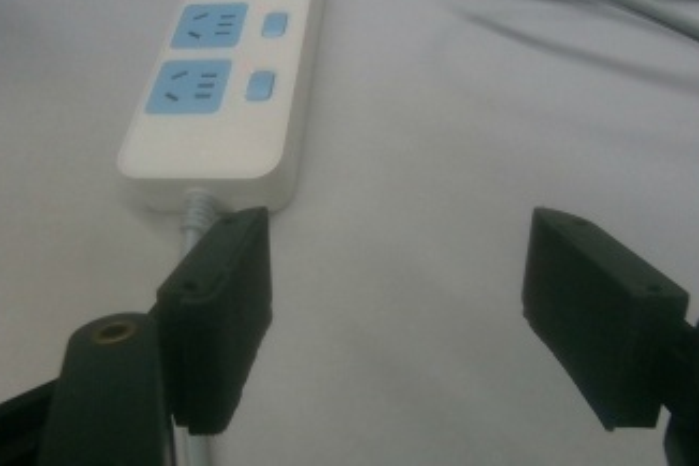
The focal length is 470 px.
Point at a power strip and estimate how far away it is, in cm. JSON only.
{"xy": [217, 127], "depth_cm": 19.7}
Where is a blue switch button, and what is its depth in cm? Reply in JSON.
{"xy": [262, 82], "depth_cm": 20.9}
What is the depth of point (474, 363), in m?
0.169
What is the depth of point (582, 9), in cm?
26.4
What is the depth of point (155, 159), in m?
0.190
